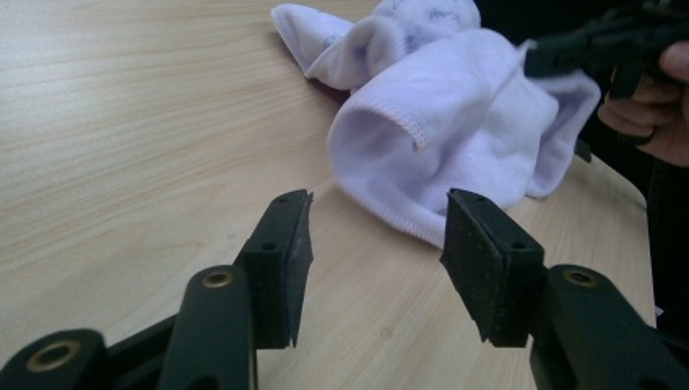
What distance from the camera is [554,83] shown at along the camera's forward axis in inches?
9.47

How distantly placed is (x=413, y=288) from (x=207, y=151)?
135mm

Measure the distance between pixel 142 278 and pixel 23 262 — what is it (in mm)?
39

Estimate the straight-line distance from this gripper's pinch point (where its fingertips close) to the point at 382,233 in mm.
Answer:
96

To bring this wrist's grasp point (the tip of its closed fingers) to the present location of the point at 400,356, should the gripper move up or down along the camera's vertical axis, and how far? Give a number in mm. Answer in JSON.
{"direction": "down", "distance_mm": 67}

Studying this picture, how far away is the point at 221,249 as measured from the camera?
161 millimetres

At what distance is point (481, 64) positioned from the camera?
20.6cm

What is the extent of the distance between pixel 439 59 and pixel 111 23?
211mm

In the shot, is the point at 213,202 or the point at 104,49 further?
the point at 104,49

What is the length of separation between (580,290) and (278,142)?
18.5 centimetres

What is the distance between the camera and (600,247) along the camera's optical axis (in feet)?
0.971

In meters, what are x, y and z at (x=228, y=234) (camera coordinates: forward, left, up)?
(0.166, 0.055, -0.019)

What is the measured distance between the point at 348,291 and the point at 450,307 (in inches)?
2.40

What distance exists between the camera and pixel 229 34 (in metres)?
0.276

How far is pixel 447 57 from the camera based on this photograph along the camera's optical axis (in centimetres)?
19.4

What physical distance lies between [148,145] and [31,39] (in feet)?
0.311

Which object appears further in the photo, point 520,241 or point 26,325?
point 26,325

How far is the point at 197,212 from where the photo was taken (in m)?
0.168

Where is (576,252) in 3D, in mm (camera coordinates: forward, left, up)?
(277, -183, -45)

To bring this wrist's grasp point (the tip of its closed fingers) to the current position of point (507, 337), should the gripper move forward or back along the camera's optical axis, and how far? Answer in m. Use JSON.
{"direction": "back", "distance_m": 0.038}

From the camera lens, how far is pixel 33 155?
15.3 centimetres

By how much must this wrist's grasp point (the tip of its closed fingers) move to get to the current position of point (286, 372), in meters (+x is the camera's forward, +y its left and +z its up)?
(0.025, 0.032, -0.063)

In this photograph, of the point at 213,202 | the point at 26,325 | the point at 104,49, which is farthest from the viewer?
the point at 104,49

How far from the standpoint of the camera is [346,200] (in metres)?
0.212

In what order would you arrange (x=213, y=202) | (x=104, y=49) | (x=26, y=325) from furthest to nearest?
(x=104, y=49)
(x=213, y=202)
(x=26, y=325)

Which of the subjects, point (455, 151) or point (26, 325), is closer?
point (26, 325)

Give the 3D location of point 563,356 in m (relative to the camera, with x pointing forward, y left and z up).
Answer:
(0.063, -0.039, -0.029)
